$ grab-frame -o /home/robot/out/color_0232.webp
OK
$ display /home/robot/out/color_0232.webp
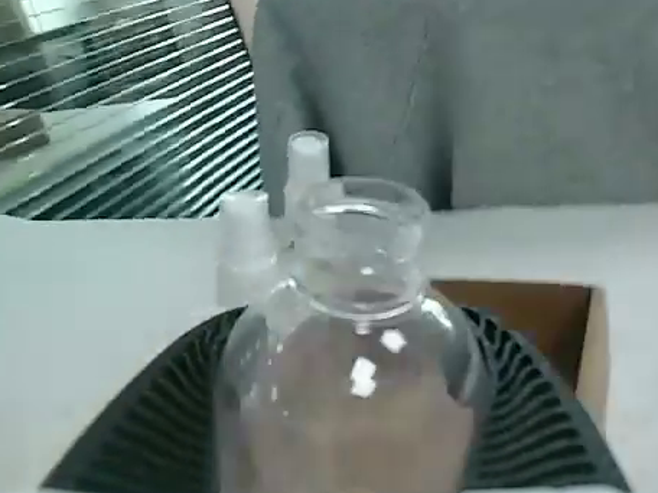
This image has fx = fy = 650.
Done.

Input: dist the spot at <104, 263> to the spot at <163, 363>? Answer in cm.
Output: Roughly 50.3 cm.
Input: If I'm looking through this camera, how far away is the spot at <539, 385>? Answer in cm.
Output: Roughly 10.0 cm.
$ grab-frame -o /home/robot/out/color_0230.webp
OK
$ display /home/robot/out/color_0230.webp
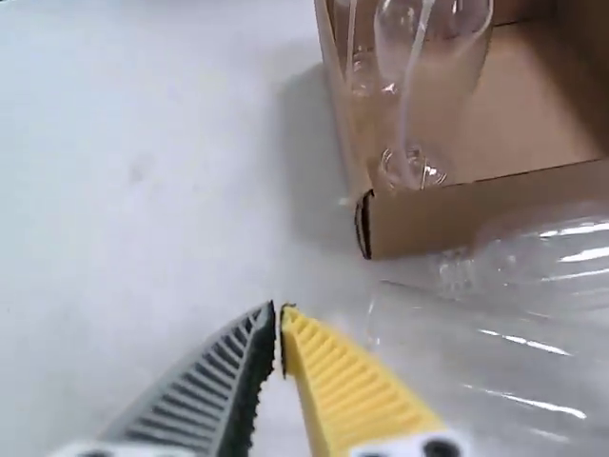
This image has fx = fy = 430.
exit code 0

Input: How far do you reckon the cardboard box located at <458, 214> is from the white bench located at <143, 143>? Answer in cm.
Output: Roughly 18.6 cm.
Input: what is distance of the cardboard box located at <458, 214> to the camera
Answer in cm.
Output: Roughly 18.5 cm.
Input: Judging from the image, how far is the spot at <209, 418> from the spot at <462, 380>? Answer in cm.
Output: Roughly 12.0 cm.
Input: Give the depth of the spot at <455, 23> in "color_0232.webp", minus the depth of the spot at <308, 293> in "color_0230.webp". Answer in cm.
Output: 23.0 cm.
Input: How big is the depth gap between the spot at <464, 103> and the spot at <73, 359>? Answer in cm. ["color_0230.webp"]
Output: Roughly 6.0 cm.
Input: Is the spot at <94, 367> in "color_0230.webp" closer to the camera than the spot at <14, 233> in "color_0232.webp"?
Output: Yes.
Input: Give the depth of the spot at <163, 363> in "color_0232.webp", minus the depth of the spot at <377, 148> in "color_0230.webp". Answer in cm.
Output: -13.4 cm.
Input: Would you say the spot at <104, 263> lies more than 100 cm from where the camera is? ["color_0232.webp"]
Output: No.
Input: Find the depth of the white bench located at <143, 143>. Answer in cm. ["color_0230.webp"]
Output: Roughly 26.0 cm.
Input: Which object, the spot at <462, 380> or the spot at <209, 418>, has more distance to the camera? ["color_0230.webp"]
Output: The spot at <462, 380>.
